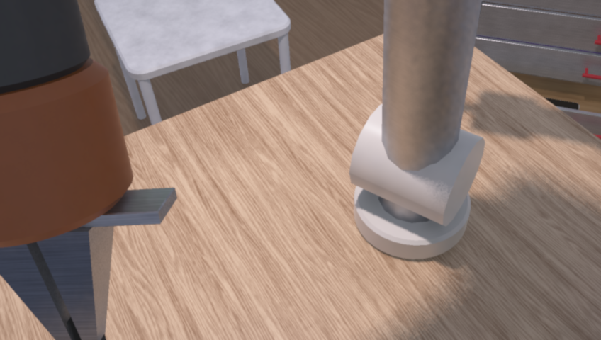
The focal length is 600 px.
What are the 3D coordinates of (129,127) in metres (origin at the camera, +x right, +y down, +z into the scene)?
(-0.569, -0.142, 1.996)

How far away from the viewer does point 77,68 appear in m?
0.231

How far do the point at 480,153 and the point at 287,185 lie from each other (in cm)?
25.0

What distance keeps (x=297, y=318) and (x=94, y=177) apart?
17.90 inches

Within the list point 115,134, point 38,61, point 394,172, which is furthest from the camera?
point 394,172

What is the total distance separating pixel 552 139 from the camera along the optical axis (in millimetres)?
817

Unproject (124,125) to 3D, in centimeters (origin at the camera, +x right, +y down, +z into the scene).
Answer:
(-58.8, -15.0, 200.4)

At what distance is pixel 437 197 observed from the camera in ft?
2.016

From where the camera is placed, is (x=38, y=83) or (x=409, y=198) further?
(x=409, y=198)

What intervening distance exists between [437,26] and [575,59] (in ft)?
4.445

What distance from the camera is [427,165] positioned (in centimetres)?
61.4

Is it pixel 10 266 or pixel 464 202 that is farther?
pixel 464 202

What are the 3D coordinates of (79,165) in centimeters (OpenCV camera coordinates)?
(-8.3, -0.2, 22.6)

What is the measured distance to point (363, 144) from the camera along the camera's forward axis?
64.6 centimetres

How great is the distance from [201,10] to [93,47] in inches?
34.61

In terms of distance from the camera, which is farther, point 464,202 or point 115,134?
point 464,202

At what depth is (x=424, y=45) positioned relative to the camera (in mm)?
494

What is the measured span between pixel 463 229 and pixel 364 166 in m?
0.146

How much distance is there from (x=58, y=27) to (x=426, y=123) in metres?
0.404

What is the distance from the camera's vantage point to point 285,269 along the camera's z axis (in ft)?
2.279

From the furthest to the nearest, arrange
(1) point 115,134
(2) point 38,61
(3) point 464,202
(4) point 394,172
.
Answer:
1. (3) point 464,202
2. (4) point 394,172
3. (1) point 115,134
4. (2) point 38,61

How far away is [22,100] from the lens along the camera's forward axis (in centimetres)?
20.8

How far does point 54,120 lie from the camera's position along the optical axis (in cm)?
21.5
